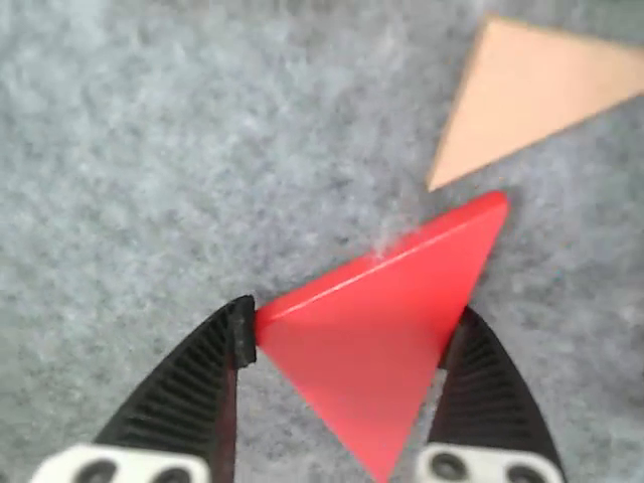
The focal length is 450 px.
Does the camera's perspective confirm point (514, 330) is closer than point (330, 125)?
No

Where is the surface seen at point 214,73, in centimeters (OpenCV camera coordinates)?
(-2.5, -3.6, 9.7)

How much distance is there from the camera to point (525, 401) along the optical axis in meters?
0.087

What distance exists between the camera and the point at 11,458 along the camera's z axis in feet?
0.573

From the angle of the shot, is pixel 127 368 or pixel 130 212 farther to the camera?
pixel 127 368

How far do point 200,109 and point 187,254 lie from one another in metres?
0.039

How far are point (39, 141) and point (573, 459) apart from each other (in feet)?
0.577

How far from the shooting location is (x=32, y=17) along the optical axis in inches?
3.76

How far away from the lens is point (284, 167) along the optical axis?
0.347 ft

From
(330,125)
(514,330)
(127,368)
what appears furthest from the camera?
(127,368)

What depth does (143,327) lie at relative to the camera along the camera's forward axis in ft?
0.442

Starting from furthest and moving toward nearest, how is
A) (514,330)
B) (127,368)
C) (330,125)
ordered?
1. (127,368)
2. (514,330)
3. (330,125)

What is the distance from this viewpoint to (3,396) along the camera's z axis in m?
0.157

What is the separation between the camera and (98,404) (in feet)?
0.502

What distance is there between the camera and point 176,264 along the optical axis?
12.2cm

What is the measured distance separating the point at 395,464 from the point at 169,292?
94 mm

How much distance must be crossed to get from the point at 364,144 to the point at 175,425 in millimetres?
68

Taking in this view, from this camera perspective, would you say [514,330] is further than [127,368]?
No

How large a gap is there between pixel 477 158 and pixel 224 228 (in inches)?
2.47

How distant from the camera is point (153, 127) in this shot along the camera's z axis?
0.343 ft

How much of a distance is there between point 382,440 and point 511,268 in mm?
65

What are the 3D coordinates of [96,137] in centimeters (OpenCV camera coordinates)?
(-5.5, -2.5, 10.7)

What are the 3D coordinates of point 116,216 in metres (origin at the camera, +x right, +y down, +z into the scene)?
(-0.055, -0.006, 0.117)
